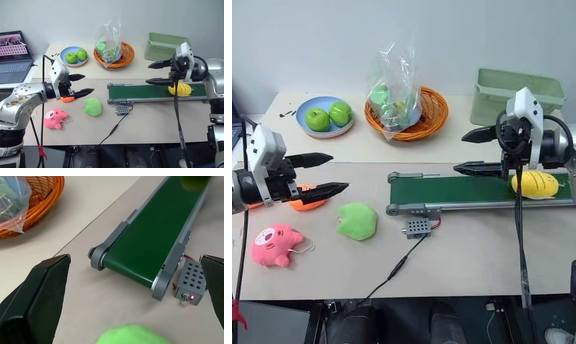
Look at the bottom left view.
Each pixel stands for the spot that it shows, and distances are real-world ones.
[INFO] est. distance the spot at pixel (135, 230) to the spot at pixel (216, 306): 23 centimetres
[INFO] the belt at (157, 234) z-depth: 30 centimetres
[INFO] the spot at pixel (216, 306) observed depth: 9 centimetres
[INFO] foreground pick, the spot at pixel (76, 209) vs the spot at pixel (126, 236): The spot at pixel (126, 236)
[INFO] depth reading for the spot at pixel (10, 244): 38 centimetres
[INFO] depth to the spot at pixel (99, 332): 27 centimetres
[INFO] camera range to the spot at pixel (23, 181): 39 centimetres
